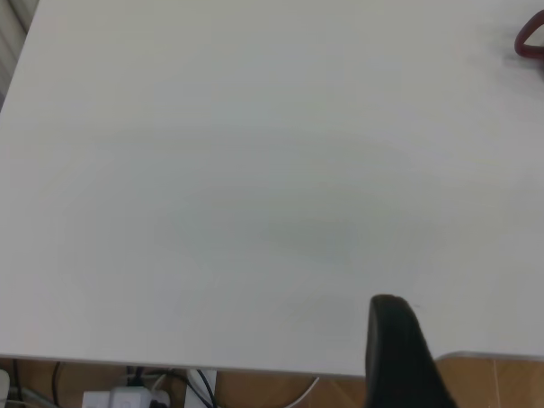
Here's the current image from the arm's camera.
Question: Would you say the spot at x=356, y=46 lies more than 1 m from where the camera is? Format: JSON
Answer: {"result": false}

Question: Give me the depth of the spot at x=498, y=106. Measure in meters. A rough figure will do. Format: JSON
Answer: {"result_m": 0.56}

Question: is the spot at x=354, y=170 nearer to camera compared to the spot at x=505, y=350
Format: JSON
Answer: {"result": false}

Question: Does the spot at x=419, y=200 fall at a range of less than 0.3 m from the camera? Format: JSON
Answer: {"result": false}

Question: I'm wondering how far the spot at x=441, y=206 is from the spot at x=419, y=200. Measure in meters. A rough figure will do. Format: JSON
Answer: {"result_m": 0.02}

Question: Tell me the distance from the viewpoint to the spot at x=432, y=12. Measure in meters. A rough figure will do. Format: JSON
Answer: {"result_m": 0.61}

